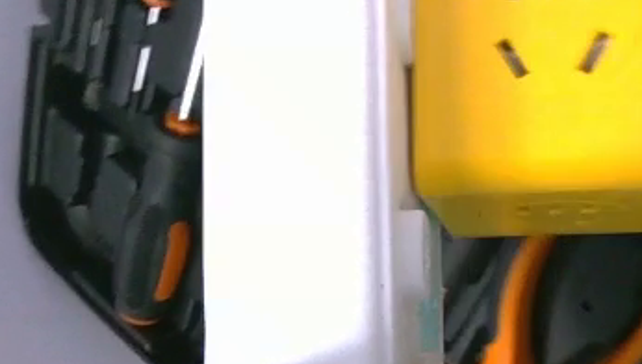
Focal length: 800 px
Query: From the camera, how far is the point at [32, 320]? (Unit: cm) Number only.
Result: 39.3
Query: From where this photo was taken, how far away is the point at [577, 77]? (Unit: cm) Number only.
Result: 13.2
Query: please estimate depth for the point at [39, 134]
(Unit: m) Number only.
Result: 0.378
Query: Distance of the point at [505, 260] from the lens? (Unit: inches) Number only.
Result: 9.4
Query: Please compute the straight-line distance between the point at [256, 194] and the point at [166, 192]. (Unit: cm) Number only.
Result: 20.7
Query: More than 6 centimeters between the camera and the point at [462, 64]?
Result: Yes
